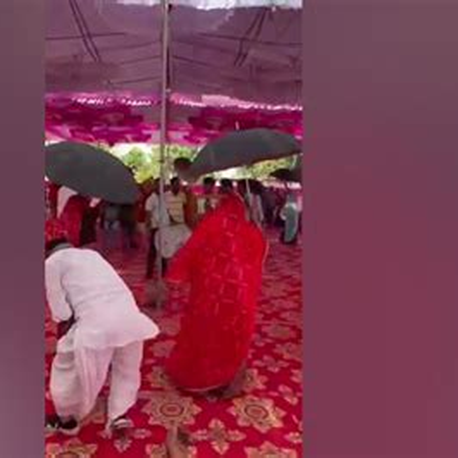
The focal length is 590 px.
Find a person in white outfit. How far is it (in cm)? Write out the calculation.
Position in the image: (92, 336)
Endpoints: (59, 222), (107, 433)
Size in pixels = sqrt((107 - 59)**2 + (433 - 222)**2) = 216 px
Physical size ~ 153.0 cm
Distance = focal length * physical size / size in pixels = 590 * 153.0 / 216 = 417.9 cm
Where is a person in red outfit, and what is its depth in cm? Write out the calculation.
Position in the image: (217, 300)
Endpoints: (204, 393), (233, 195)
Size in pixels = sqrt((233 - 204)**2 + (393 - 195)**2) = 200 px
Physical size ~ 167.3 cm
Distance = focal length * physical size / size in pixels = 590 * 167.3 / 200 = 493.5 cm
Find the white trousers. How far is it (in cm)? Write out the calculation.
Position in the image: (92, 379)
Endpoints: (50, 391), (138, 369)
Size in pixels = sqrt((138 - 50)**2 + (391 - 369)**2) = 91 px
Physical size ~ 66.9 cm
Distance = focal length * physical size / size in pixels = 590 * 66.9 / 91 = 433.7 cm
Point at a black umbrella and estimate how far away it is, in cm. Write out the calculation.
Position in the image: (243, 150)
Endpoints: (191, 164), (297, 140)
Size in pixels = sqrt((297 - 191)**2 + (164 - 140)**2) = 109 px
Physical size ~ 83.2 cm
Distance = focal length * physical size / size in pixels = 590 * 83.2 / 109 = 450.3 cm
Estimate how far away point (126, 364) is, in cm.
446.1
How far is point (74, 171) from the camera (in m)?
3.883
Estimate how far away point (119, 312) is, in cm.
419.2
